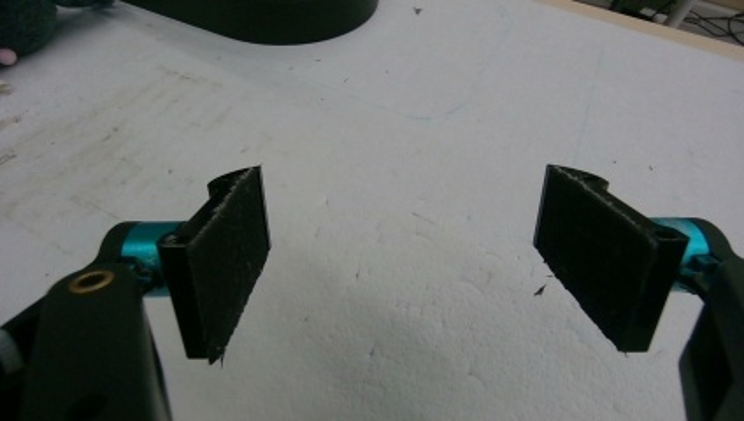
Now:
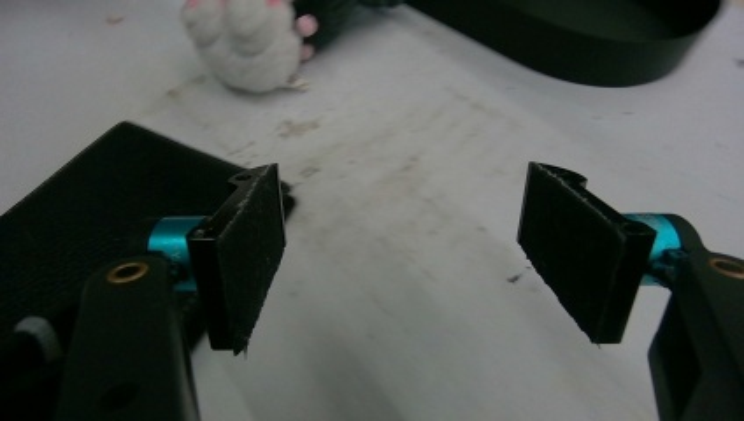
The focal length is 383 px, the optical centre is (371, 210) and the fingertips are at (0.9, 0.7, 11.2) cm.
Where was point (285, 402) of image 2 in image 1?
out of view
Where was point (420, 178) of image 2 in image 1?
[118, 143]
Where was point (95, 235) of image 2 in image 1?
out of view
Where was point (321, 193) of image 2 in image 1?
[15, 174]
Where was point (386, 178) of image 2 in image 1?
[85, 149]
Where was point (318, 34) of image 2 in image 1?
[8, 37]
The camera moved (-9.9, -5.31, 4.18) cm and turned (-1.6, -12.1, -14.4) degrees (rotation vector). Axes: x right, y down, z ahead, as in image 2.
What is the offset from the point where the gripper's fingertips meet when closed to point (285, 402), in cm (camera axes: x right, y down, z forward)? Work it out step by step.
In image 1: out of view, so can't triangulate
Depth by eye ≈ 12.5 cm
Right of the camera = (x - centre x) · depth / focal length = (285 - 371) · 12.5 / 383 = -2.8 cm
Down from the camera = (y - centre y) · depth / focal length = (402 - 210) · 12.5 / 383 = 6.3 cm
From the fingertips = (right, down, depth) - fingertips = (-2.8, 6.3, 12.5) - (0.9, 0.7, 11.2) = (-3.7, 5.6, 1.3) cm
If I closed now, would that point be between the fingertips? no
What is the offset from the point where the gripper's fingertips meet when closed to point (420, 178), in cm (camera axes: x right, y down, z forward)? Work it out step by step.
In image 1: (118, 143)
Lens distortion: small
Without the rotation = (118, 143) rotated by (1.6, 12.1, 14.4) degrees = (242, 93)
Parallax in x = 242 - 420 = -178 px
Pixels from centre = 242 - 371 = -129 px
Depth = (focal length · move right - pixels from centre · move ahead) / parallax = (383 · (-9.9) - (-129) · 4.18) / (-178) = (-3791.7 - (-539.22)) / (-178) = -3252.48 / (-178) = 18.3 cm
Right of the camera = (x - centre x) · depth / focal length = (420 - 371) · 18.3 / 383 = 2.3 cm
Down from the camera = (y - centre y) · depth / focal length = (178 - 210) · 18.3 / 383 = -1.5 cm
From the fingertips = (right, down, depth) - fingertips = (2.3, -1.5, 18.3) - (0.9, 0.7, 11.2) = (1.4, -2.2, 7.1) cm
If I closed now, would that point be between the fingertips? no
